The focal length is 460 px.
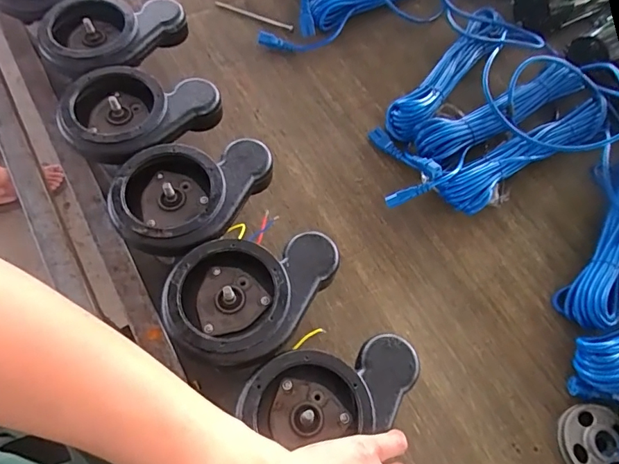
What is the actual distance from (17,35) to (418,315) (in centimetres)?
73.4

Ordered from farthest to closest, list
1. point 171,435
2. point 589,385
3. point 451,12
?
1. point 451,12
2. point 589,385
3. point 171,435

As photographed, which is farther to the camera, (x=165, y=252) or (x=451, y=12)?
(x=451, y=12)

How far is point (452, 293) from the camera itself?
2.115 ft

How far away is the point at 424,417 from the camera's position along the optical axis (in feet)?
1.819

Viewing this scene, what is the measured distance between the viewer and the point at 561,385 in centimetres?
58.7

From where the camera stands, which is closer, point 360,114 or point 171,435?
point 171,435

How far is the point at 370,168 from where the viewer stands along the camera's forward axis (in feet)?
2.386

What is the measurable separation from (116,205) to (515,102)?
2.119ft

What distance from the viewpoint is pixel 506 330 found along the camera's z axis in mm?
621

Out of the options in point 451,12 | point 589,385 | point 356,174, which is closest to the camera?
point 589,385

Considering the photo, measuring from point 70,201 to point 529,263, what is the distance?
56.37 inches

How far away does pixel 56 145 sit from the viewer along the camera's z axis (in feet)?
2.292

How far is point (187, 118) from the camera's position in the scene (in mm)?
513

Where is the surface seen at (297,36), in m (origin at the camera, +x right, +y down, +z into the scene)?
(-0.022, -0.360, 0.840)

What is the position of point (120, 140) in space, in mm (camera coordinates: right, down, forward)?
(-200, -97, 486)

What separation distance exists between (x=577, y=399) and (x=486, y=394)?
0.119 metres

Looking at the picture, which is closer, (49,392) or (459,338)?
(49,392)

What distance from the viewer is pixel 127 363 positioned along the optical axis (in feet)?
0.836

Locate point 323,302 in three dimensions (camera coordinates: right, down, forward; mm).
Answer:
(18, 94, 602)

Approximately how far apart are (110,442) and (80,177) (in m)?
0.512

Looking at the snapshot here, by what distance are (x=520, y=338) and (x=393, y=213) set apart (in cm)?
24.7

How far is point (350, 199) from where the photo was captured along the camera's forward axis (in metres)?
0.696
